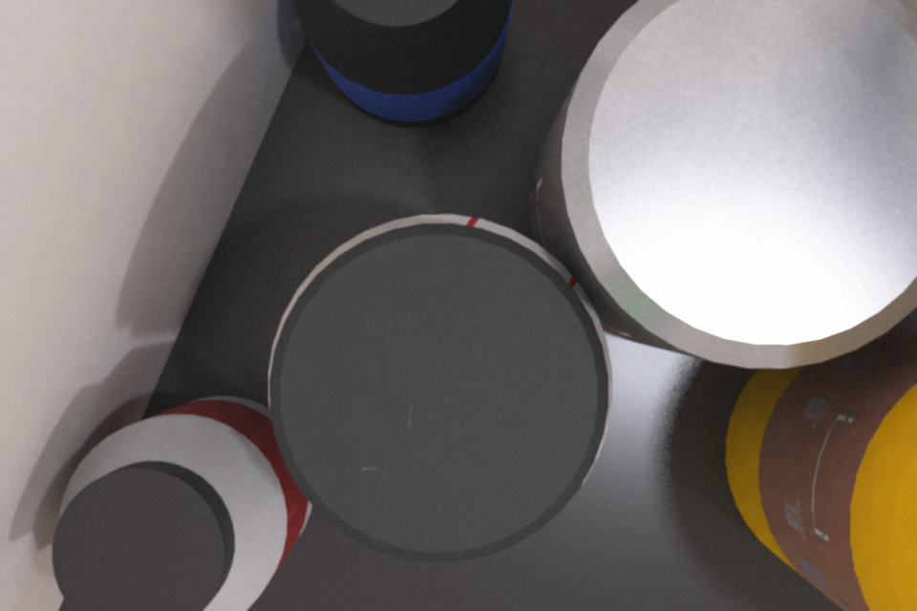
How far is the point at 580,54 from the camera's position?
36.1cm

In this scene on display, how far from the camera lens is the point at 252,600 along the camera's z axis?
294 mm

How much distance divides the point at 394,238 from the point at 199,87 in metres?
0.05

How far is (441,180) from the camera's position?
0.36 meters

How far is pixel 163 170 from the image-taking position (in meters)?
0.27

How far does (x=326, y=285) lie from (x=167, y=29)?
4.8cm

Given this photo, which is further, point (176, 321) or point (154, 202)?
point (176, 321)

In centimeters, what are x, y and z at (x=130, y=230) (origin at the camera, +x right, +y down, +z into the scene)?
(-5.7, -1.3, 26.8)

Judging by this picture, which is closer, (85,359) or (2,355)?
(2,355)

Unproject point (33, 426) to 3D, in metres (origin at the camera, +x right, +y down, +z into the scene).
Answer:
(-0.072, 0.021, 0.260)

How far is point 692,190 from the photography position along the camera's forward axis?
239mm

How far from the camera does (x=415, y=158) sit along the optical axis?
1.185 feet

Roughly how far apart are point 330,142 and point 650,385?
0.10 meters

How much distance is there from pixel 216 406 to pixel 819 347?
0.465 ft

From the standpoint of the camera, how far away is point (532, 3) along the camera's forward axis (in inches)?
14.22

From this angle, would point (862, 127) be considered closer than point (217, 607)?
Yes

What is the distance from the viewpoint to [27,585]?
31.2 cm
